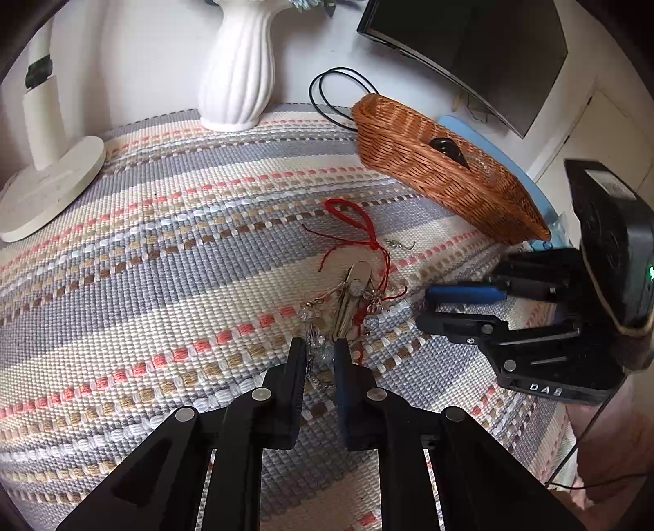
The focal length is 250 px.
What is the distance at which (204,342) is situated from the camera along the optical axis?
118 millimetres

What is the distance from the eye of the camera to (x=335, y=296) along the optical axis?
15.7 cm

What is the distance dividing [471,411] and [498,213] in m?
0.22

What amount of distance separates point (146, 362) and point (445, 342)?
7.35 inches

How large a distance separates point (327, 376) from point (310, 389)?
0.01m

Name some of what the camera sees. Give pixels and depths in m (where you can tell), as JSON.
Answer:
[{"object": "white ribbed ceramic vase", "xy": [239, 77], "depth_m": 0.186}, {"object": "silver metal hair clip", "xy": [350, 302], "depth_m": 0.151}, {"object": "white round-based desk lamp", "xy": [49, 179]}, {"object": "shallow brown wicker basket", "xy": [442, 179], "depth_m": 0.236}, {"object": "striped woven cloth", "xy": [171, 261], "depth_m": 0.137}]

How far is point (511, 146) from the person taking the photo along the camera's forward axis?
94.8 centimetres

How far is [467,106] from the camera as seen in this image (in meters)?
0.54

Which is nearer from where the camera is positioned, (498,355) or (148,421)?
(148,421)

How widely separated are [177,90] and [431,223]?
0.37 m

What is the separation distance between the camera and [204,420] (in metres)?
0.07

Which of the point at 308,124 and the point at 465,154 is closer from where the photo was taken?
the point at 308,124

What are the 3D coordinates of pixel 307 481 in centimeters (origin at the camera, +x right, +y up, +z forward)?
(-0.7, -9.7, 9.1)

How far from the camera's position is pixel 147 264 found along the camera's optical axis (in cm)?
13.0

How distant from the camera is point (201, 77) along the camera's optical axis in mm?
181

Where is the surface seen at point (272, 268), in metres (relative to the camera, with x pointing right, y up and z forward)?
(-0.031, 0.006, 0.156)

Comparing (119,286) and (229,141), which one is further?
(229,141)

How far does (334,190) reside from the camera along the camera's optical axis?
22.5 centimetres
